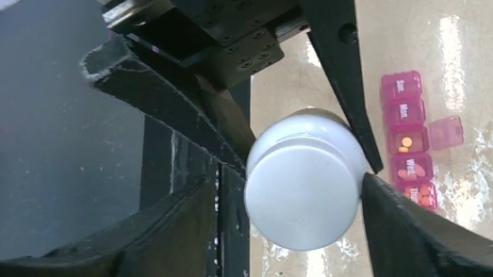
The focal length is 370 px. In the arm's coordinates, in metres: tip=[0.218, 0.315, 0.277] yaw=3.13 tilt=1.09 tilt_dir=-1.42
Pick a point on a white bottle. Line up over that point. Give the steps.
White bottle: pixel (306, 164)
Where the gripper would land: (286, 182)
Error right in the picture ≈ 0.014 m
Error up in the picture ≈ 0.004 m
Picture right, in the arm's axes = (cos(yaw), sin(yaw)) = (cos(3.13), sin(3.13)) = (-1.000, 0.012)
Picture up, in the arm's axes = (-sin(yaw), cos(yaw)) = (-0.012, -1.000)
Move = error right * picture right + error up * picture up = 0.014 * (-1.000, 0.012) + 0.004 * (-0.012, -1.000) = (-0.014, -0.004) m
Goal = tip + move = (0.218, 0.315) + (-0.014, -0.004) = (0.204, 0.311) m
Length of the move = sqrt((-0.014)^2 + (-0.004)^2) = 0.015 m
Already lined up (within 0.02 m)? 0.015 < 0.02, so yes
